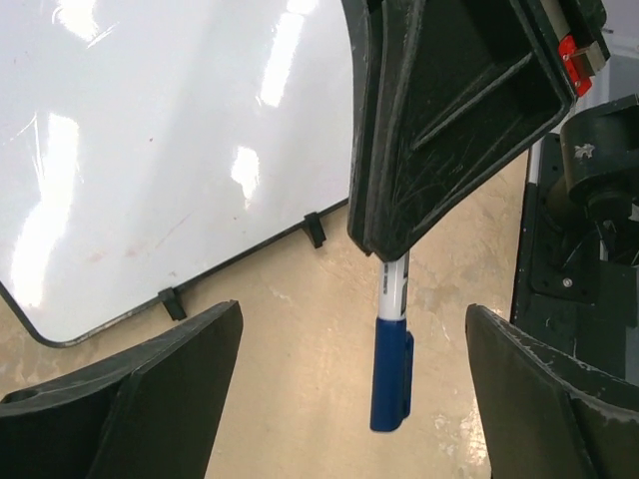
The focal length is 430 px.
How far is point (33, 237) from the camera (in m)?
0.35
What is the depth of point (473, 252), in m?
0.46
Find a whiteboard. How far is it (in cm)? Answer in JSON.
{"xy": [148, 130], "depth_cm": 37.4}
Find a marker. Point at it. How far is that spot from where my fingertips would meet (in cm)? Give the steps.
Where the fingertips would meet: at (351, 313), depth ≈ 14.8 cm
Marker: at (394, 339), depth ≈ 14.4 cm
Ahead = object depth - fingertip depth = 14.4 - 14.8 = -0.4 cm
Right of the fingertips ≈ 1.5 cm
Down from the fingertips ≈ 0.8 cm
Straight-line distance = √(ahead² + right² + down²) = √((-0.4)² + 1.5² + 0.8²) = 1.7 cm
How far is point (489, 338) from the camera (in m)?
0.12
